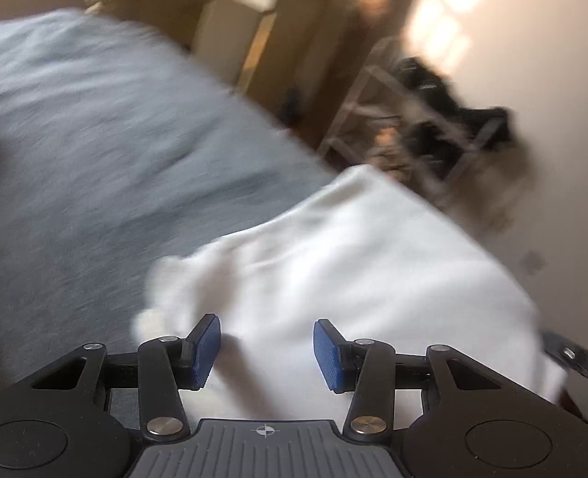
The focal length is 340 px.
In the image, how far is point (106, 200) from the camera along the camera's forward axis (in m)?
0.292

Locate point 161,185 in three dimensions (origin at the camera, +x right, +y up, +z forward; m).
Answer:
(-0.134, 0.054, 0.332)

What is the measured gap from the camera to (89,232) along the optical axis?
264 mm

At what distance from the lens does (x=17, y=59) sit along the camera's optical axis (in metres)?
0.368

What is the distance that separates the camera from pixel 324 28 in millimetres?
1111

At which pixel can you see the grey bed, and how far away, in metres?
(105, 136), 0.344 metres

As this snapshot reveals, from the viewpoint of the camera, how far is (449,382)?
0.248 ft

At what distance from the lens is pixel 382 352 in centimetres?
9.7

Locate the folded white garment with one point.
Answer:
[358,274]

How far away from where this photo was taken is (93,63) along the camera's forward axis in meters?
0.435

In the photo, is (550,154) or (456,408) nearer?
(456,408)

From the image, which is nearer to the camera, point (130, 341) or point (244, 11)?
point (130, 341)

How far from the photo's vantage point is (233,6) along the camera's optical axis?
0.943 meters

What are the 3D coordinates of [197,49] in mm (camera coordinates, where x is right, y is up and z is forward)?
(-345, 703, 1112)

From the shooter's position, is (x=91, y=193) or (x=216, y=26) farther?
(x=216, y=26)

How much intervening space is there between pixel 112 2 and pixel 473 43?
1145 mm

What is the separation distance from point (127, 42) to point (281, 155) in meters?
0.392

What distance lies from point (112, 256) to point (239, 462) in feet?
0.832

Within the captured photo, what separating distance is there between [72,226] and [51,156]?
0.103 metres
